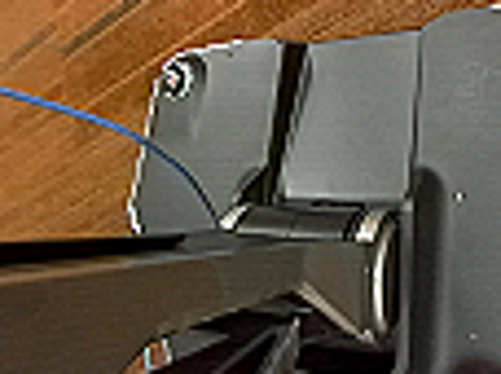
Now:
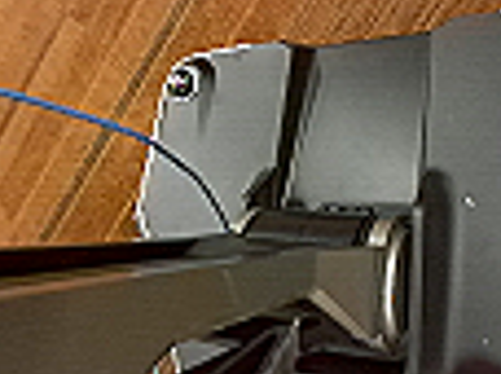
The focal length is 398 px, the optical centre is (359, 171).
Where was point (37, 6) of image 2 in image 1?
out of view
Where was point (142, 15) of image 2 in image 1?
out of view
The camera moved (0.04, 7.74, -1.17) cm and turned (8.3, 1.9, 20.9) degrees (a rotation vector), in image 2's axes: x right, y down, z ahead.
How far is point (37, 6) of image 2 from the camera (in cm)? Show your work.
Match in image 1: out of view, so can't triangulate
Estimated depth ~ 112.6 cm
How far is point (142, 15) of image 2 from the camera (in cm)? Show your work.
Match in image 1: out of view, so can't triangulate
Estimated depth ~ 97.7 cm
